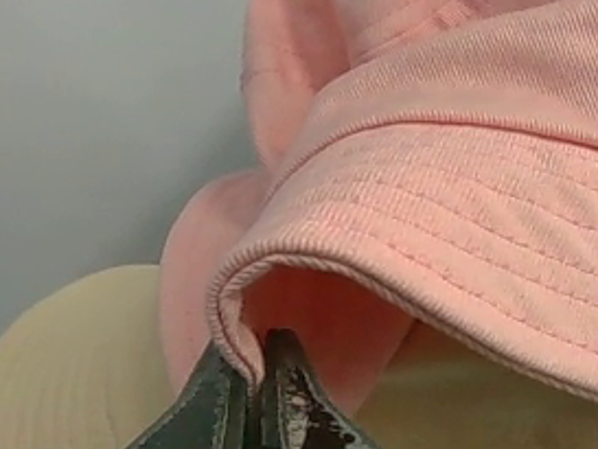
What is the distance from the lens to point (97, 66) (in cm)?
53.0

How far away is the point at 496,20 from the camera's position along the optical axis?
16.9 centimetres

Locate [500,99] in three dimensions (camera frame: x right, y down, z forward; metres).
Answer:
(0.037, -0.023, 0.158)

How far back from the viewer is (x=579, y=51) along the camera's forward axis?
0.16 meters

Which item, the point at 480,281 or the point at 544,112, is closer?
the point at 480,281

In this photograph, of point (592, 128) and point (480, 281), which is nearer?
point (480, 281)

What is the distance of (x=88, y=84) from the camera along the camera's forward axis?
530 mm

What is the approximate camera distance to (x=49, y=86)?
1.675 feet

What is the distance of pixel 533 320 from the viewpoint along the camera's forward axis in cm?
13.2

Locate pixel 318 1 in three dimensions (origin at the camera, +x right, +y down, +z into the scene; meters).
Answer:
(0.005, -0.055, 0.212)

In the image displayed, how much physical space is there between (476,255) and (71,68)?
43.0cm

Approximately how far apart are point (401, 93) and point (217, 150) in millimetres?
483

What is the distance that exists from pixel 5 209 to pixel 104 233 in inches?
3.28

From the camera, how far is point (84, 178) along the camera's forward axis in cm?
56.1

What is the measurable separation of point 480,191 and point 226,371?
0.166ft

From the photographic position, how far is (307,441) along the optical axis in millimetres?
93

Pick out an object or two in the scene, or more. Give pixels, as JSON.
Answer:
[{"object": "beige hat", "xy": [49, 393]}]
